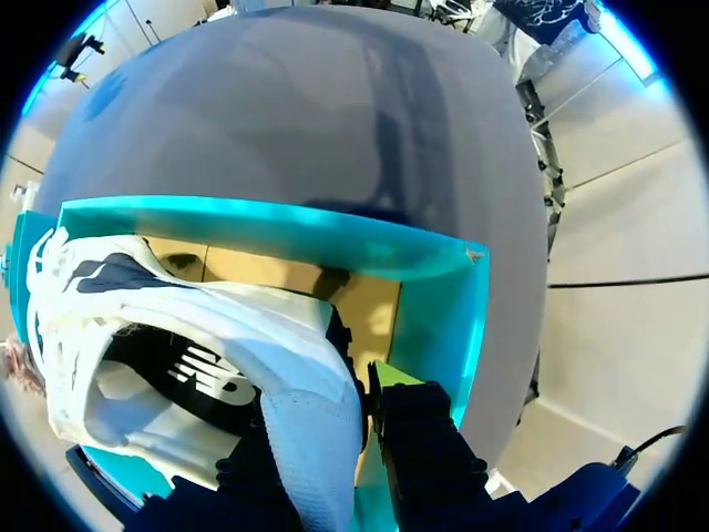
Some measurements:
Prompt: Could you estimate how far the point at (382, 152) is from the camera? Tell me briefly.
Response: Relative to the camera, the point at (382, 152) sits at a depth of 252 millimeters.

Prompt: Give me the range from the camera to the point at (542, 233). Tell me briefly.
Response: The point at (542, 233) lies at roughly 266 millimeters from the camera.

Prompt: How far does the camera sit from the point at (349, 205)? Tell me briefly.
Response: The distance between the lens and the point at (349, 205) is 243 millimeters.

